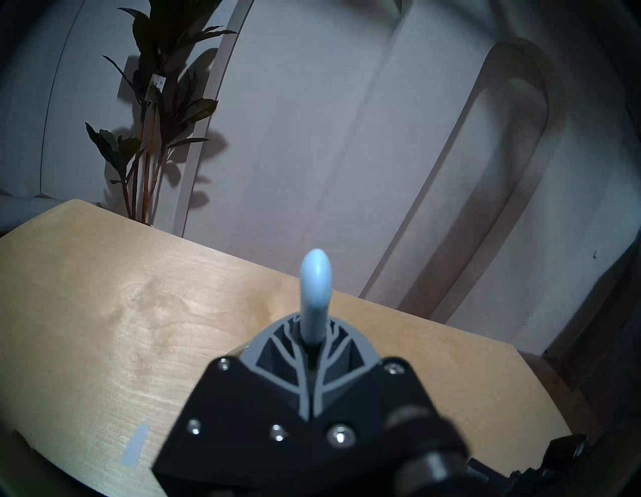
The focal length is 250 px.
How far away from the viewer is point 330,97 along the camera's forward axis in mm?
1315

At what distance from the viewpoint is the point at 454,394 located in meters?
0.383

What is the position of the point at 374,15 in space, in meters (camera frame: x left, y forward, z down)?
(-0.336, 1.134, -1.287)

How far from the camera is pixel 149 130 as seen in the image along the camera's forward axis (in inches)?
42.34

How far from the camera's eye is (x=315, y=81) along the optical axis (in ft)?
4.198

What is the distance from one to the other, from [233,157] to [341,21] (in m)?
0.986

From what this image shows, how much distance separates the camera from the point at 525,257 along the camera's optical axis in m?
1.628

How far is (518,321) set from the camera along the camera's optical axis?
1.902 metres

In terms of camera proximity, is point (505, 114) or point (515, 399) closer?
point (515, 399)

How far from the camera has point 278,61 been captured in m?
1.228

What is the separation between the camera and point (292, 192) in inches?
60.18

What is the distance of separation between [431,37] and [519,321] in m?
2.300

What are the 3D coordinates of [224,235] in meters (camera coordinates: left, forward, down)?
(0.618, 1.644, -0.080)

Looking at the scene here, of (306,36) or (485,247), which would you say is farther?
(485,247)

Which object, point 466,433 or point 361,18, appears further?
point 361,18

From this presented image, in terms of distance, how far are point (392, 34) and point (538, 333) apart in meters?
3.341

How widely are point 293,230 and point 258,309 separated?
1257 millimetres

